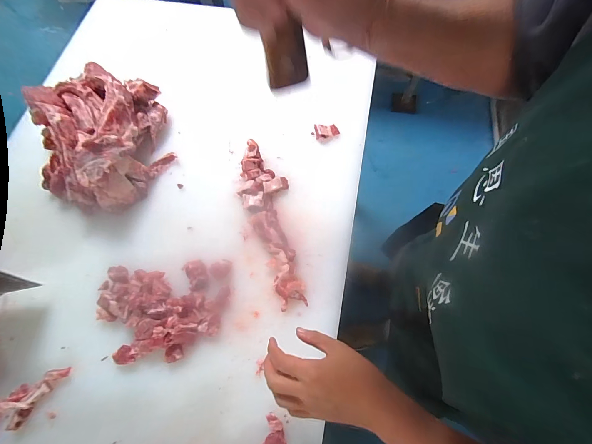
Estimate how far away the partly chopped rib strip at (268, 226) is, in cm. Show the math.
Edges: (247, 145), (307, 304)
True span ≈ 32.6 cm
Apparent span = √((307 − 247)² + (304 − 145)²) = 170 px
Focal length ≈ 290 px
Depth = focal length × true span ÷ apparent span = 290 × 32.6 ÷ 170 = 55.6 cm
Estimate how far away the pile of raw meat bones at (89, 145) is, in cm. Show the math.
Edges: (86, 63), (117, 208)
True span ≈ 29.5 cm
Apparent span = √((117 − 86)² + (208 − 63)²) = 148 px
Depth = focal length × true span ÷ apparent span = 290 × 29.5 ÷ 148 = 57.8 cm
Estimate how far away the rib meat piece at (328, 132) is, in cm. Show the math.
Edges: (314, 132), (339, 130)
True span ≈ 5.5 cm
Apparent span = √((339 − 314)² + (132 − 130)²) = 25 px
Depth = focal length × true span ÷ apparent span = 290 × 5.5 ÷ 25 = 63.8 cm
